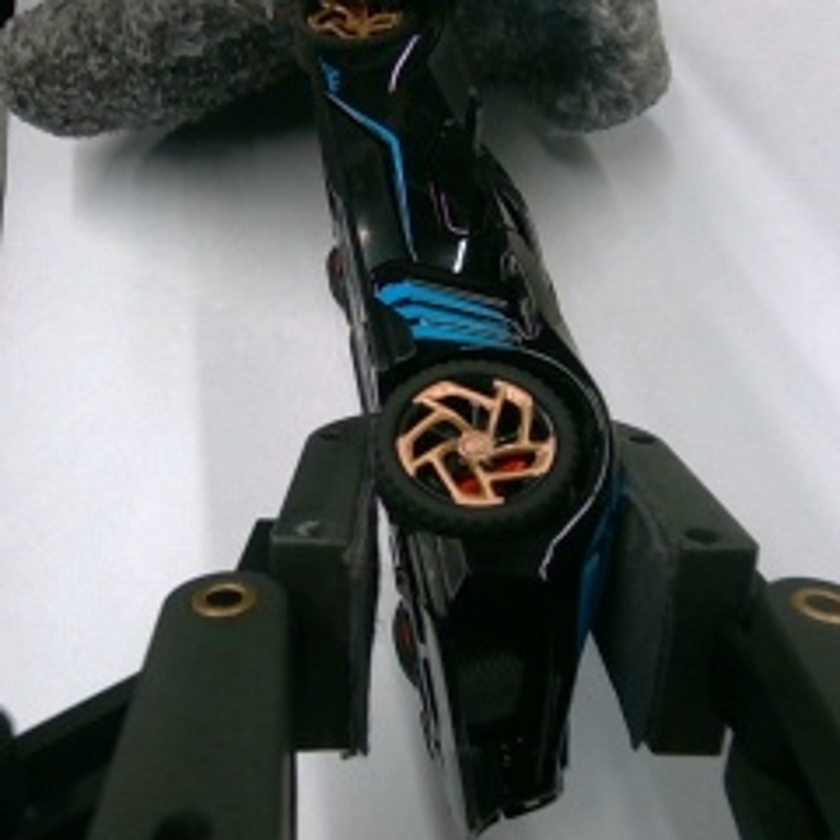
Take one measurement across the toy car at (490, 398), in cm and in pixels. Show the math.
Physical size ≈ 2.4 cm
Endpoints: (376, 419), (589, 380)
Apparent size = sqrt((589 - 376)^2 + (419 - 380)^2) = 217 px
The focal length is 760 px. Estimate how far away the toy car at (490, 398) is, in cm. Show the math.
Distance = focal length * physical size / apparent size = 760 * 2.4 / 217 = 8.4 cm
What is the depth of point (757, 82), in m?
0.22
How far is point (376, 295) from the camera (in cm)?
9.5
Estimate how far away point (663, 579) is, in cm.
7.1
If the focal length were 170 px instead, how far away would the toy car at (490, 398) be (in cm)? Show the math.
Distance = focal length * physical size / apparent size = 170 * 2.4 / 217 = 1.9 cm
